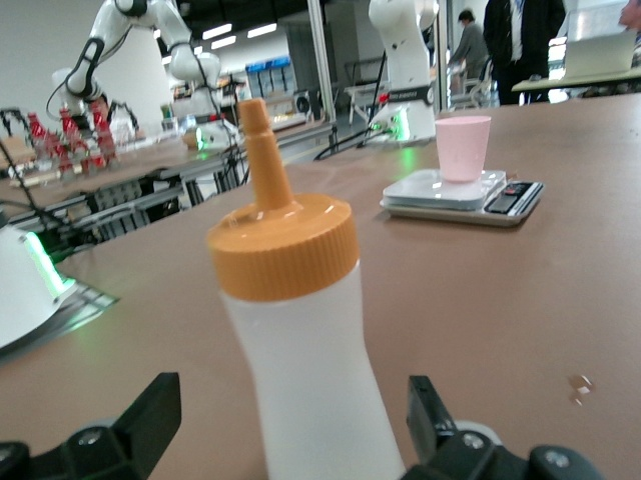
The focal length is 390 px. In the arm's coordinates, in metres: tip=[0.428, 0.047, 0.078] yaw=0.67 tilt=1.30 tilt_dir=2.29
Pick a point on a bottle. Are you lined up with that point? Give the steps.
Bottle: pixel (300, 341)
Going straight down, the gripper lands at: (297, 382)
Gap right in the picture: about 0.007 m
Gap up in the picture: about -0.003 m
Picture right, in the arm's axes = (cos(yaw), sin(yaw)) = (cos(0.67), sin(0.67)) = (0.784, 0.621)
Picture up, in the arm's axes = (-sin(yaw), cos(yaw)) = (-0.621, 0.784)
Move = gap right * picture right + gap up * picture up = 0.007 * (0.784, 0.621) + (-0.003) * (-0.621, 0.784) = (0.007, 0.002) m
Target = tip + move = (0.428, 0.047) + (0.007, 0.002) = (0.435, 0.049) m
Distance to move = sqrt(0.007^2 + 0.002^2) = 0.007 m
Lined up (within 0.02 m)? 0.007 < 0.02, so yes
